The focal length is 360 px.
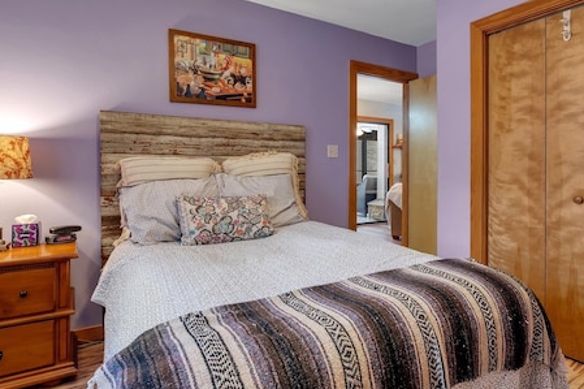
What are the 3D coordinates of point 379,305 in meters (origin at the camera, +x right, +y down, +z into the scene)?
(0.26, 0.32, 1.07)

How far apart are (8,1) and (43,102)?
59cm

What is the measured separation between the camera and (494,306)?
121cm

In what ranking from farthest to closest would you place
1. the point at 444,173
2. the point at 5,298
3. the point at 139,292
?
the point at 444,173 → the point at 5,298 → the point at 139,292

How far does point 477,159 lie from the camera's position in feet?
8.12

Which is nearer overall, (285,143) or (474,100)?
(474,100)

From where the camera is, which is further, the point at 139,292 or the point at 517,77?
the point at 517,77

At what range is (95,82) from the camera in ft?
7.98

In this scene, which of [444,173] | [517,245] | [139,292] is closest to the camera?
[139,292]

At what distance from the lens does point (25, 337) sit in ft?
6.42

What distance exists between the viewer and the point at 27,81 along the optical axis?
7.43 feet

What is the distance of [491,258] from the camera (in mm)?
2503

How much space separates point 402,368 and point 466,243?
1914 mm

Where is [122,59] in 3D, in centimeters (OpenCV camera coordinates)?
(-113, -92, 250)

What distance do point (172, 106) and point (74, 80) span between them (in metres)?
0.60

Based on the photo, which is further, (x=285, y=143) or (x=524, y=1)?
(x=285, y=143)

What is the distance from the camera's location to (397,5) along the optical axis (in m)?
2.86

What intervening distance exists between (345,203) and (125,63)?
6.94 ft

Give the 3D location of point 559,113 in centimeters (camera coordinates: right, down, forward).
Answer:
(159, -48, 200)

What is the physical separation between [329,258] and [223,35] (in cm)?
204

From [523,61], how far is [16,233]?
3.19 meters

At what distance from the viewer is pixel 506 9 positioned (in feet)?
7.30

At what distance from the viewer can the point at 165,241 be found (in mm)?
2120
